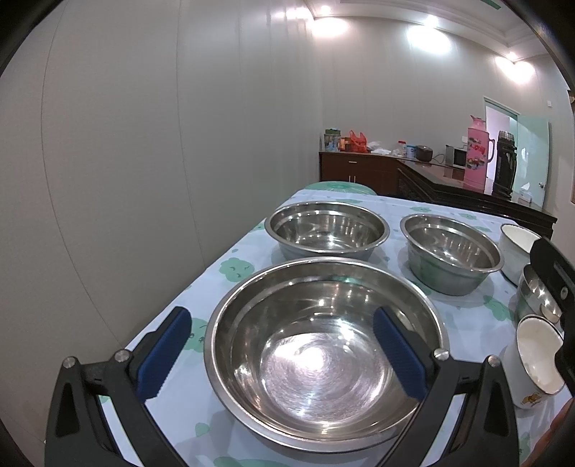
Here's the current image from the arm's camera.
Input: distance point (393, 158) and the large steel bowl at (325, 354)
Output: 269.4 centimeters.
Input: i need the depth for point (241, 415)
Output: 8.6 centimeters.
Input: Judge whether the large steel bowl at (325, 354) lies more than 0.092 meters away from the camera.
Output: Yes.
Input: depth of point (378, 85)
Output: 210.0 centimeters.
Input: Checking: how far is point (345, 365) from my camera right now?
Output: 16.4 centimeters.
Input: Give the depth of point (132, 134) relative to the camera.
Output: 36.8 centimeters.
